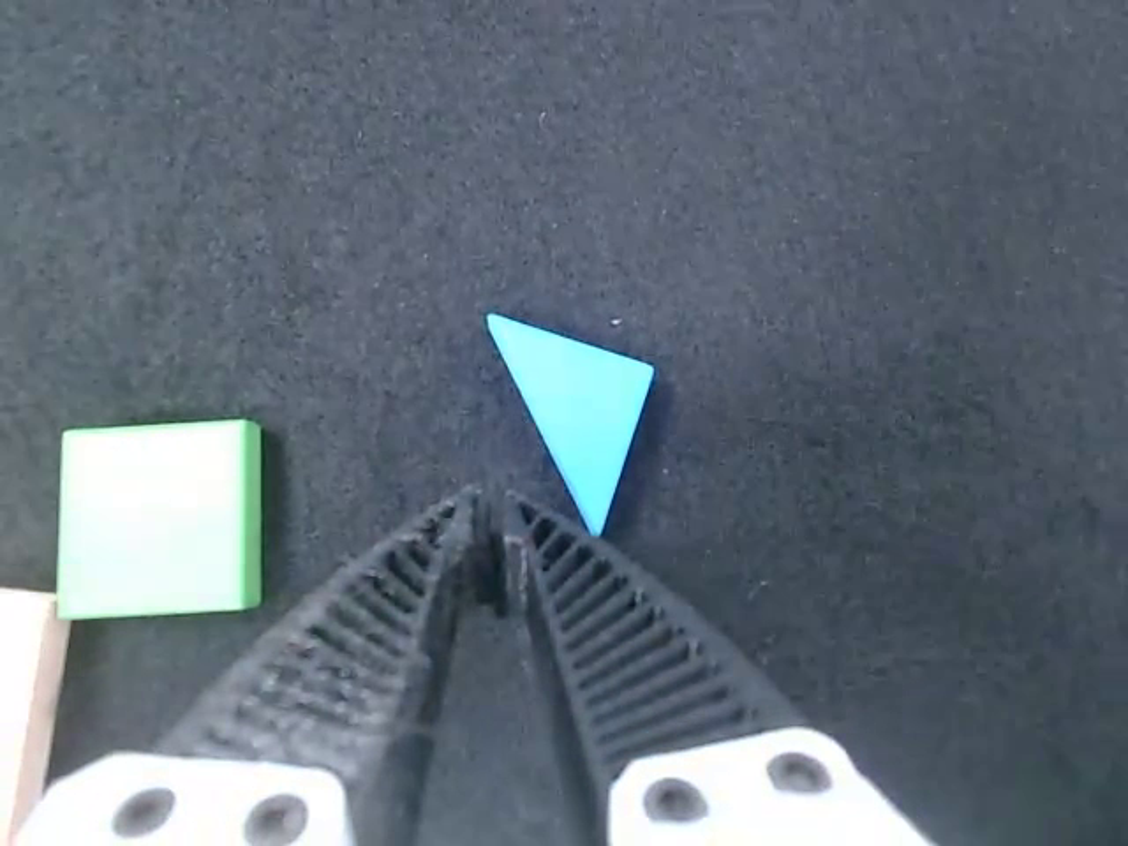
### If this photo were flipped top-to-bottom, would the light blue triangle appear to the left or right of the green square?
right

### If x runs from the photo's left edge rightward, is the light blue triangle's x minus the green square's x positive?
yes

